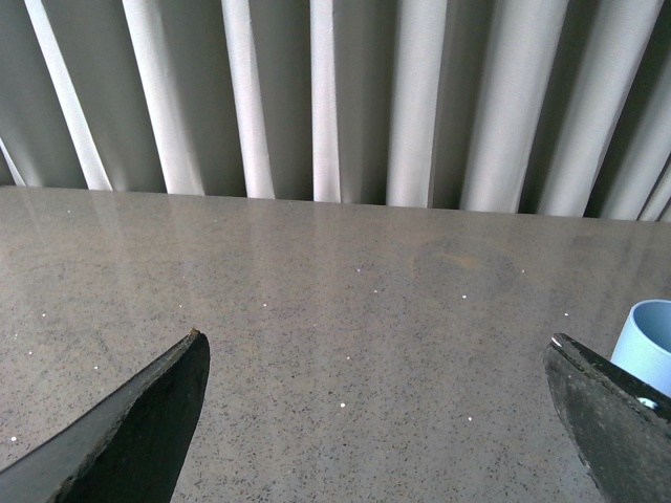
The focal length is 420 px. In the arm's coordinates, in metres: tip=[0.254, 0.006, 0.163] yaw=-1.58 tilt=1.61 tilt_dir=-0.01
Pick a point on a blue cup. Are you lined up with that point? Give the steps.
Blue cup: pixel (642, 353)
Going straight down, the gripper lands: below the picture
Offset right in the picture ≈ 0.226 m
Offset up in the picture ≈ 0.161 m
Picture right, in the arm's axes = (cos(yaw), sin(yaw)) = (cos(-1.58), sin(-1.58)) = (-0.009, -1.000)
Picture up, in the arm's axes = (-sin(yaw), cos(yaw)) = (1.000, -0.009)
Move = offset right * picture right + offset up * picture up = 0.226 * (-0.009, -1.000) + 0.161 * (1.000, -0.009) = (0.159, -0.227) m
New position = tip + move = (0.254, 0.006) + (0.159, -0.227) = (0.413, -0.221) m
Length of the move = sqrt(0.159^2 + (-0.227)^2) = 0.277 m
Lined up (within 0.02 m)? 0.277 >= 0.02, so no
